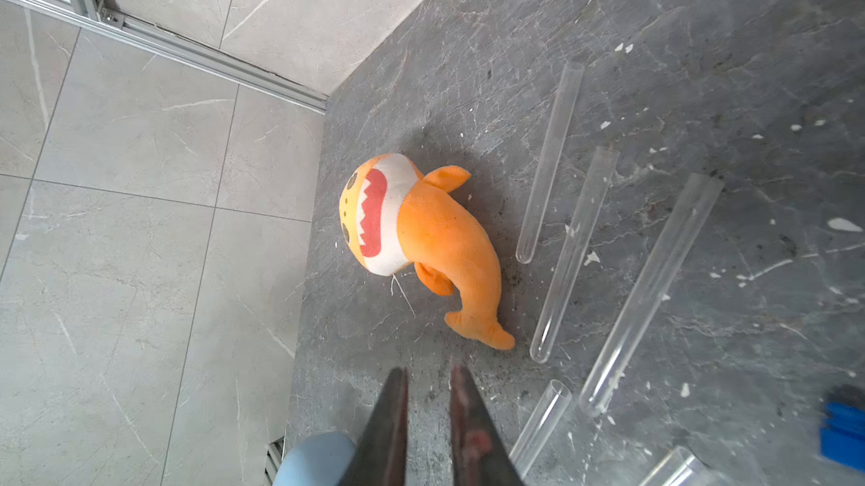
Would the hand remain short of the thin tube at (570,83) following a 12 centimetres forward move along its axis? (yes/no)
Yes
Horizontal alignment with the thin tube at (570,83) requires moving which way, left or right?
Right
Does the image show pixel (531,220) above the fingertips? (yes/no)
Yes
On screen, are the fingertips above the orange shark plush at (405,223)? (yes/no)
No
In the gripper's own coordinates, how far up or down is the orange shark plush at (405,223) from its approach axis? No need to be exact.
6 centimetres down
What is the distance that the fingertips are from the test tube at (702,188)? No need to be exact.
Approx. 18 centimetres
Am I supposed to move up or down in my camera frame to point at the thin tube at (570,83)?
Up
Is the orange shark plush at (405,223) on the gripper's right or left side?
Left
